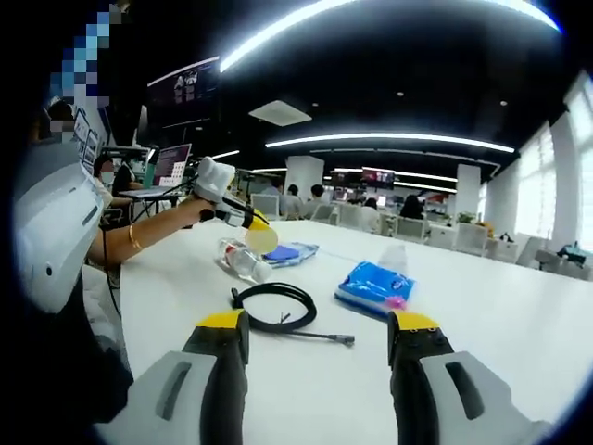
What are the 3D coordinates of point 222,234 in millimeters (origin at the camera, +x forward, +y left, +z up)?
(729, 354, -36)

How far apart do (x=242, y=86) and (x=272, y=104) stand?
25.67 inches

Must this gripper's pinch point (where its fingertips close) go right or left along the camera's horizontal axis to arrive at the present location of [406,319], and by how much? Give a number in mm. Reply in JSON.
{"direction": "right", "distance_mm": 41}

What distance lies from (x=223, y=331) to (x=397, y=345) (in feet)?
0.275

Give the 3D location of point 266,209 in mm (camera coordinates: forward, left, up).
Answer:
(2967, 697, 231)

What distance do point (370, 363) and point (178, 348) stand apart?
0.731 ft

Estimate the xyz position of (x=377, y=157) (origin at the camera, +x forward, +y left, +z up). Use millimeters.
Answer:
(4719, -1708, 1766)

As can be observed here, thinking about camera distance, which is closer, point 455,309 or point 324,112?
point 455,309

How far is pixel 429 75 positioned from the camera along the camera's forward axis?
1.644m

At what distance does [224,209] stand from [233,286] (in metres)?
0.157

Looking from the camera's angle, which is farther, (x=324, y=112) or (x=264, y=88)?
(x=324, y=112)

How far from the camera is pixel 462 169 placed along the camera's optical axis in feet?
13.335

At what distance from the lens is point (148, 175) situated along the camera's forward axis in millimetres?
1145

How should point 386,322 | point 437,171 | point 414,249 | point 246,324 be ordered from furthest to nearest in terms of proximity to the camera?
1. point 437,171
2. point 414,249
3. point 386,322
4. point 246,324

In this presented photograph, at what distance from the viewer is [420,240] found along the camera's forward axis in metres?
2.692

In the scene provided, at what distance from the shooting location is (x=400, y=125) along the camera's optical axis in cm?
332.9

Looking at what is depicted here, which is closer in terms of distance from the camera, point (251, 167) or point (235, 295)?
point (235, 295)

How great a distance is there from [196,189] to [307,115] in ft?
11.782

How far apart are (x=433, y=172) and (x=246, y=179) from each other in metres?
4.928

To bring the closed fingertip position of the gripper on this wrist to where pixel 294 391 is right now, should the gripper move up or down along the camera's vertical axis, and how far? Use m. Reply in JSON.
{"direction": "down", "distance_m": 0.103}

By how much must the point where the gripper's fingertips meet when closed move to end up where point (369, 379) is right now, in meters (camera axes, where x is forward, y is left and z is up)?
(0.028, -0.050, -0.110)

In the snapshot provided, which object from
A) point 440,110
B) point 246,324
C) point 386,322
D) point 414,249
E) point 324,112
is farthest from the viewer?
point 324,112

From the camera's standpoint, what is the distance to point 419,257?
717mm

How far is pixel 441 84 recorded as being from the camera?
1725 millimetres

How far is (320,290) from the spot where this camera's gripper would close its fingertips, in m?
0.257

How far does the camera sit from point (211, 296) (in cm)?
28.5

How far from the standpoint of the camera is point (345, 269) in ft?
1.678
